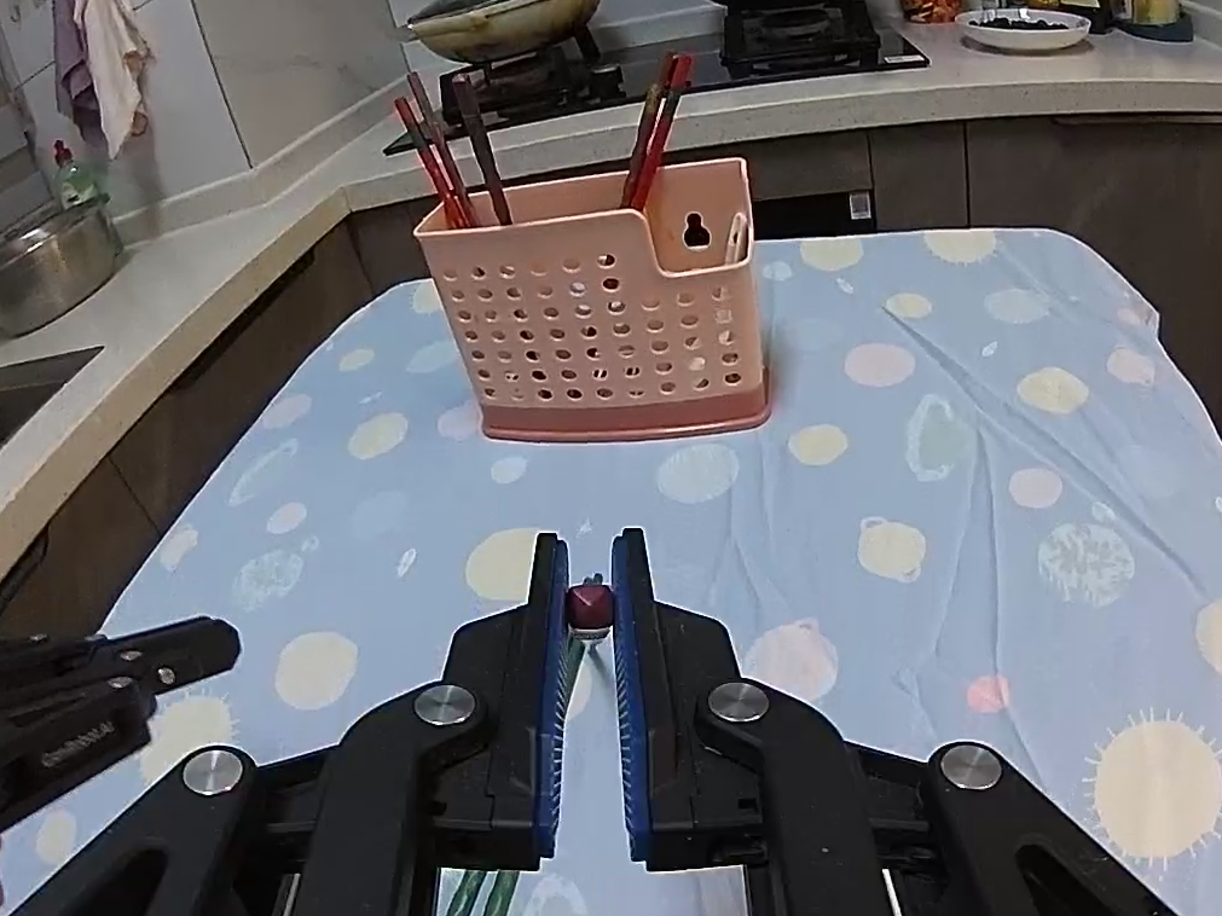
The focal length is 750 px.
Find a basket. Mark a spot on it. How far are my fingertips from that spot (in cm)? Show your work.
Where the fingertips would meet: pixel (598, 580), depth: about 12.9 cm
Basket: pixel (597, 322), depth: about 41.2 cm
Ahead = object depth - fingertip depth = 41.2 - 12.9 = 28.3 cm
Right of the fingertips: about 0.2 cm
Down from the fingertips: about -6.5 cm
Straight-line distance = sqrt(ahead^2 + right^2 + down^2) = sqrt(28.3^2 + 0.2^2 + (-6.5)^2) = 29.0 cm
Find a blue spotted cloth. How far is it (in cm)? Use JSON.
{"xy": [986, 523], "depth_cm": 32.8}
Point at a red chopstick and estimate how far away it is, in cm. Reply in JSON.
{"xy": [422, 148], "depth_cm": 44.6}
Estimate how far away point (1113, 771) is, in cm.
20.5
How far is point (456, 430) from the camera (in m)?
0.498
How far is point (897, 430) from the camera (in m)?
0.398
